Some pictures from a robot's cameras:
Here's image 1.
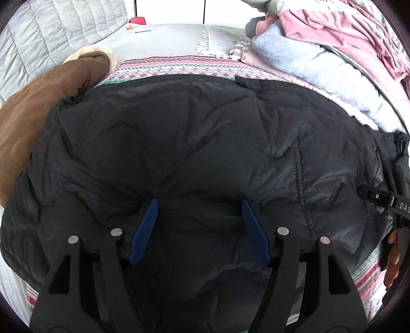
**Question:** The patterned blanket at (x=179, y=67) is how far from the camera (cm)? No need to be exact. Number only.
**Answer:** 34

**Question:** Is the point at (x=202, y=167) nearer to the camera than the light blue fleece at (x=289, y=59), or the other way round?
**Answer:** point at (x=202, y=167)

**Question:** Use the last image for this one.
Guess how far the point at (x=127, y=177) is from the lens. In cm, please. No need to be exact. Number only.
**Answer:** 12

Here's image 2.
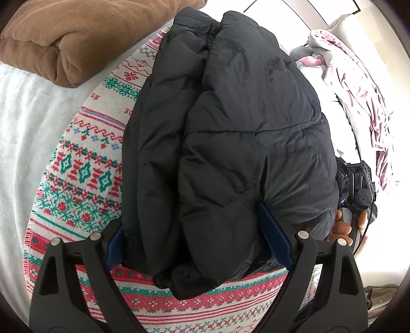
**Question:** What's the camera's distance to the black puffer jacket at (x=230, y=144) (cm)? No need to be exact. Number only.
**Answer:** 9

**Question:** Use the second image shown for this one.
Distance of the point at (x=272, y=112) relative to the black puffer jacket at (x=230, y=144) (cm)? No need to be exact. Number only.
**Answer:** 5

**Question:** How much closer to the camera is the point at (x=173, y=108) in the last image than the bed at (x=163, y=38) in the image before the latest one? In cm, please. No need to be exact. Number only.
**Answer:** 44

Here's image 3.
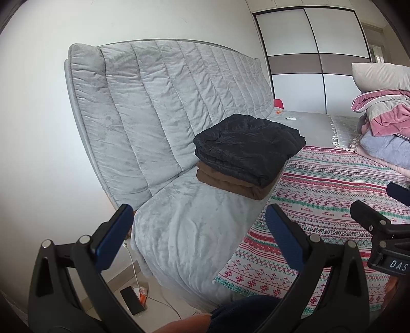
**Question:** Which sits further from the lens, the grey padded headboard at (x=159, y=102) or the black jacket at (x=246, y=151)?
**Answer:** grey padded headboard

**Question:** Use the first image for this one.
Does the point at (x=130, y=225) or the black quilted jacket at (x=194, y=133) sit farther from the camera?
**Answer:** black quilted jacket at (x=194, y=133)

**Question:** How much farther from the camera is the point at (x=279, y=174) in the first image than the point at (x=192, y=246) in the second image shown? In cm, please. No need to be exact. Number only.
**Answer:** 6

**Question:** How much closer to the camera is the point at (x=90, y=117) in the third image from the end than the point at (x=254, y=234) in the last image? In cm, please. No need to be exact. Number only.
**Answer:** 20

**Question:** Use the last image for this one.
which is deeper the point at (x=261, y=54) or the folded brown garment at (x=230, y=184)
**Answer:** point at (x=261, y=54)

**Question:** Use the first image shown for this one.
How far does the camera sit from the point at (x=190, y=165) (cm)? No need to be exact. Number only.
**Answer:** 13

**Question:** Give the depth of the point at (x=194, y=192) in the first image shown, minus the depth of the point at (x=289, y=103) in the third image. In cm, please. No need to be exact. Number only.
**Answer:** -204

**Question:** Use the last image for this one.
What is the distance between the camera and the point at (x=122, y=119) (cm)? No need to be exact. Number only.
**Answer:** 46

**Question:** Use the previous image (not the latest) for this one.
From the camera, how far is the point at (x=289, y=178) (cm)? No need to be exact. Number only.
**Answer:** 11

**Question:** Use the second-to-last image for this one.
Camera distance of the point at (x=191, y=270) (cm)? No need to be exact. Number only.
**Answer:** 7

